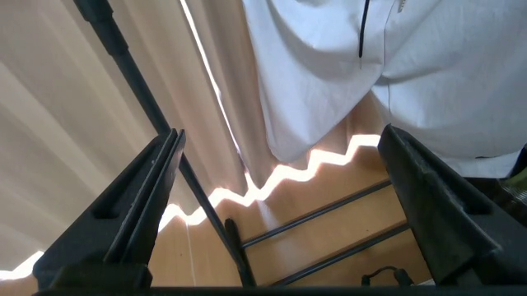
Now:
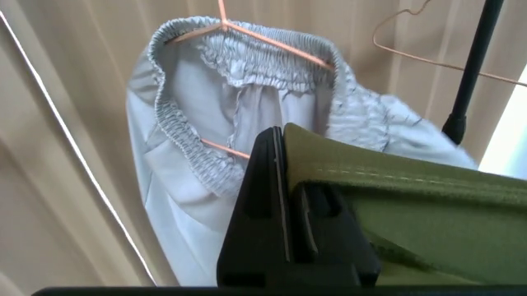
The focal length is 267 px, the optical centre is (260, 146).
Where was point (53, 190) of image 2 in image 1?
out of view
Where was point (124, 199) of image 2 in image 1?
[209, 12]
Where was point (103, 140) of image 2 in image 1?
out of view
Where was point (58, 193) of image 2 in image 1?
out of view
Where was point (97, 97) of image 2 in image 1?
out of view
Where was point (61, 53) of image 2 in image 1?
out of view
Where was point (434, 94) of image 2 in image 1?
out of view
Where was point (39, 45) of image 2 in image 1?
out of view
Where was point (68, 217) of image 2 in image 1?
[162, 29]
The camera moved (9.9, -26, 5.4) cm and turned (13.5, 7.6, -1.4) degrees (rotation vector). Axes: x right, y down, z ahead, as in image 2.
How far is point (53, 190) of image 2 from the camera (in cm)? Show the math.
Same point in image 1: out of view, so can't triangulate
Depth by eye ≈ 47.8 cm
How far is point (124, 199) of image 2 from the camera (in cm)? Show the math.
Same point in image 1: (209, 12)
Lens distortion: small
Without the rotation = (209, 12) rotated by (-13.5, -7.6, 1.4) degrees = (179, 79)
Disparity in y = 79 - 199 = -120 px
Pixels from centre = 79 - 146 = -67 px
Depth = (focal length × move down - pixels from centre × move ahead) / disparity = (267 × (-26) - (-67) × 5.4) / (-120) = (-6942 - (-361.8)) / (-120) = -6580.2 / (-120) = 54.8 cm
